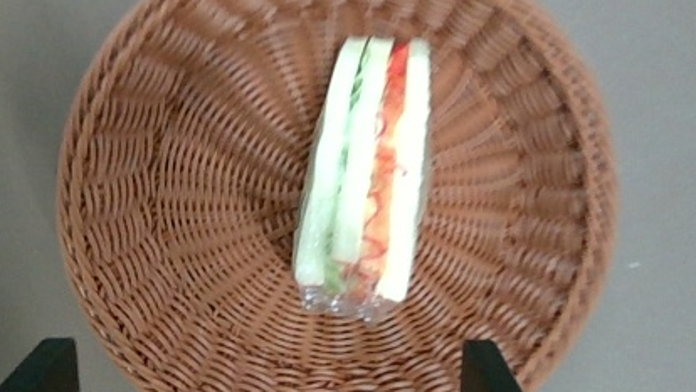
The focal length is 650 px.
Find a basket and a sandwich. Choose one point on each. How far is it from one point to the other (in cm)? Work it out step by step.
Basket: at (153, 182), depth ≈ 38.4 cm
Sandwich: at (367, 172), depth ≈ 30.0 cm
Offset in the image plane ≈ 12.1 cm
Depth offset = 38.4 - 30.0 = 8.4 cm
Distance = sqrt(offset in the image plane^2 + depth offset^2) = sqrt(12.1^2 + 8.4^2) = 14.7 cm
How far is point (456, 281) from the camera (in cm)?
39.0
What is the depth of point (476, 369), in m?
0.131
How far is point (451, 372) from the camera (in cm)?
38.4
